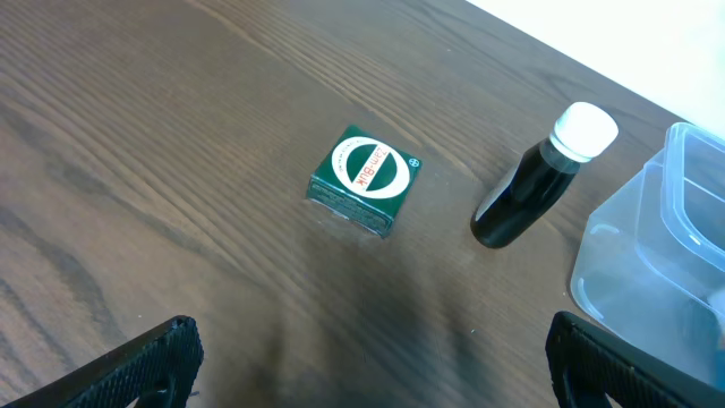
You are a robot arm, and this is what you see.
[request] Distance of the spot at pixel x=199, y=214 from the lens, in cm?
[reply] 23 cm
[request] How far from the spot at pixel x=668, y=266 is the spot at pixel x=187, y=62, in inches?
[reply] 15 in
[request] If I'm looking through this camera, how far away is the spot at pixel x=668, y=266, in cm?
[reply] 21 cm
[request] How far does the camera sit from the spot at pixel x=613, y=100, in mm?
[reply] 483 mm
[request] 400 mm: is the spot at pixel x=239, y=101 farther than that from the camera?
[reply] no
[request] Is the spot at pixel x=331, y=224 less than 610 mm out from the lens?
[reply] yes
